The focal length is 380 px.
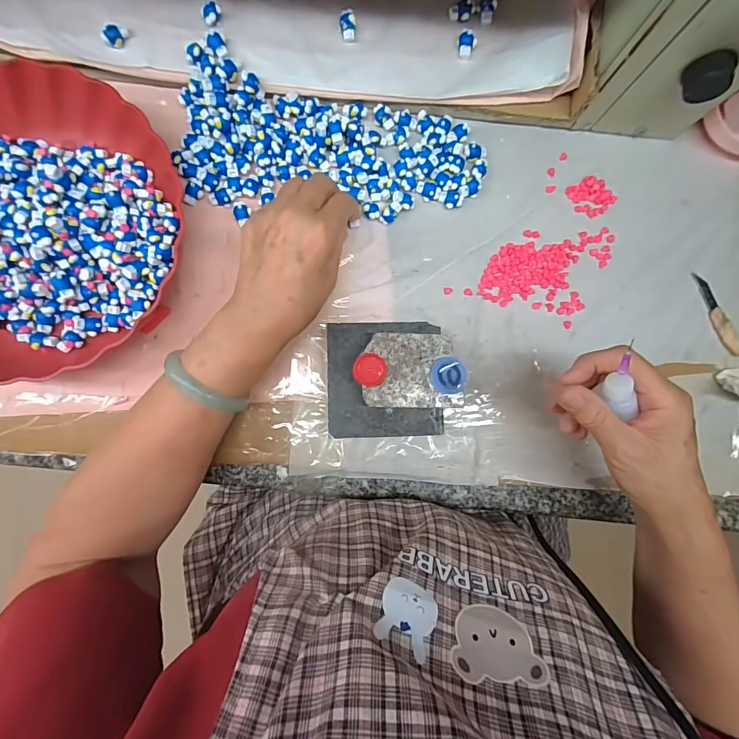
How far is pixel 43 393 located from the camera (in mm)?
325

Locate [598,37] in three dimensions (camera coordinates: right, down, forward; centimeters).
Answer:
(18.9, -27.5, 31.1)

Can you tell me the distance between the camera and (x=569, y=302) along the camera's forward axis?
0.347 metres

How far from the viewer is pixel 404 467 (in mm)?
340

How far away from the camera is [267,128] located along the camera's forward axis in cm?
33.4

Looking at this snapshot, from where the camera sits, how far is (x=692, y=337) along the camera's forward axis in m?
0.351

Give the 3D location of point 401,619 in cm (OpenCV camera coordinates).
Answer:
(1.8, 13.8, 20.8)

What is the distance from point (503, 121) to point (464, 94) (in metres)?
0.046

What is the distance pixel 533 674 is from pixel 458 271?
11.47 inches

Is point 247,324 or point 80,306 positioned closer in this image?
point 247,324

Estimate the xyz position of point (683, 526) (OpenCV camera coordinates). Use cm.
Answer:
(20.6, 10.3, 24.7)

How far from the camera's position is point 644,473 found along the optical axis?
24.3 cm

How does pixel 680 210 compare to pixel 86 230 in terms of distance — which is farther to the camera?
pixel 680 210

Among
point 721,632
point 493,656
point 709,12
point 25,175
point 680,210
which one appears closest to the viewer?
point 493,656

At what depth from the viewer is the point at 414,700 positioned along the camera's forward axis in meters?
0.166

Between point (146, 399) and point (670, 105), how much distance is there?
48.6cm

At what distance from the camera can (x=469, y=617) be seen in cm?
21.7

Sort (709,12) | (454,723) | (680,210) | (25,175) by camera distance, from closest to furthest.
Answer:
(454,723) < (709,12) < (25,175) < (680,210)

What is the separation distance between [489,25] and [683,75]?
0.165 m

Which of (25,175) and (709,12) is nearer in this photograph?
(709,12)

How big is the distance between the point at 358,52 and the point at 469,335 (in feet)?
0.888

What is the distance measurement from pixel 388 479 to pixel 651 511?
7.69 inches

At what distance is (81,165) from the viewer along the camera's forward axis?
0.316 m
